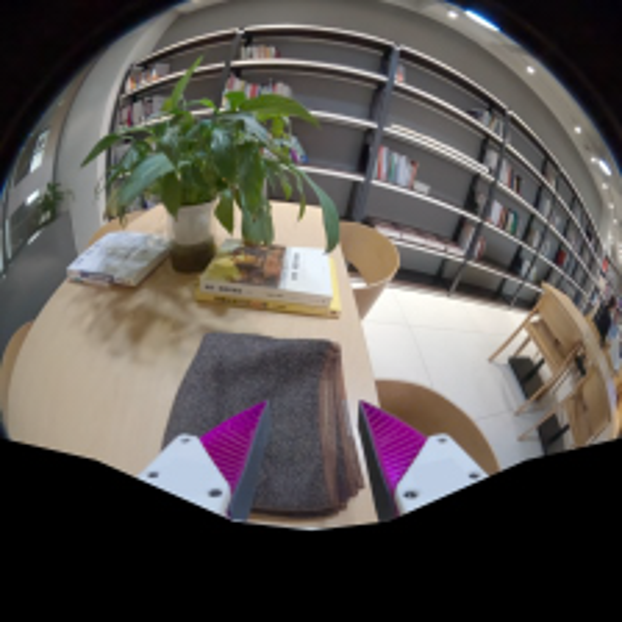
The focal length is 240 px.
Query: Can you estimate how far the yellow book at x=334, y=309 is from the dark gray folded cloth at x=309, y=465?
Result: That's roughly 24.9 centimetres.
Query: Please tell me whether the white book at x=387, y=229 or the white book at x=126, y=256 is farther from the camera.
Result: It's the white book at x=387, y=229.
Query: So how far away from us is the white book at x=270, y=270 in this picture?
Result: The depth is 39.0 centimetres.
